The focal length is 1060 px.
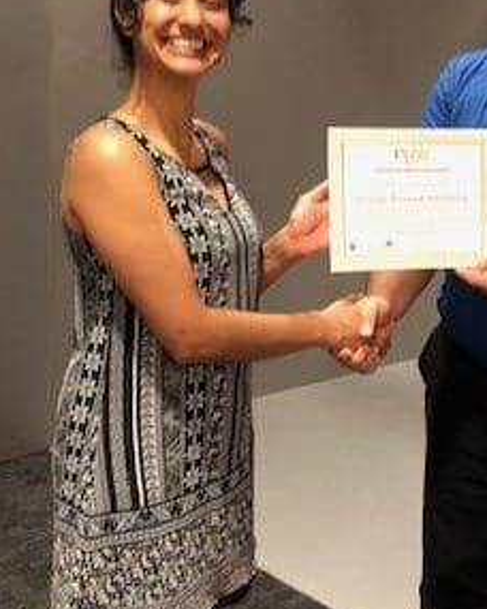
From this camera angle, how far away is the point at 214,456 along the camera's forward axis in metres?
1.38

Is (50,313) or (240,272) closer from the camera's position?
(240,272)

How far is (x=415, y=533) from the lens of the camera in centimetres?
298

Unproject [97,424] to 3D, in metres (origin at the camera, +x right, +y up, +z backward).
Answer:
(-0.18, -0.14, -1.31)

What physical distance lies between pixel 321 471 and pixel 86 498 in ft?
6.93

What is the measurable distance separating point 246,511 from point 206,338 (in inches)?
13.0

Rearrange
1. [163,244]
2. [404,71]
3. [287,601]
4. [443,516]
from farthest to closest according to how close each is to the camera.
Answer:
[404,71] > [287,601] > [443,516] > [163,244]

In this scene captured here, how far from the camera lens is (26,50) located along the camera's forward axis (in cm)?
304

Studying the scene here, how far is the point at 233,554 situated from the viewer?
1.45m

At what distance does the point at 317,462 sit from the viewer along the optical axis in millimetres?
3432

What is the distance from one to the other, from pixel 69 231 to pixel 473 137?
61 cm

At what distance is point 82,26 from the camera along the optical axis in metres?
3.11

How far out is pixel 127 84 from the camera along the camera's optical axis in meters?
1.39

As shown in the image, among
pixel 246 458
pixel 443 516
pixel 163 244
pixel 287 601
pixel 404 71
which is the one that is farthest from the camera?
pixel 404 71

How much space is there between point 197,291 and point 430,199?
427mm

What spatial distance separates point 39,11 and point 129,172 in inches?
78.7

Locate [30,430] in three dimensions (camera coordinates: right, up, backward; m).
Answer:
(-0.66, -0.39, -3.35)

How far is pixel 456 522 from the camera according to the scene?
5.86ft

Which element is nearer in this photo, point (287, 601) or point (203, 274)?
point (203, 274)

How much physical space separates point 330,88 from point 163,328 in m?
2.75

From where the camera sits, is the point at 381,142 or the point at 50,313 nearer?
the point at 381,142

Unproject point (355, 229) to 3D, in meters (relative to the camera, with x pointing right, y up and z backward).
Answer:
(0.16, 0.11, -1.51)

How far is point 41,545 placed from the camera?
111 inches
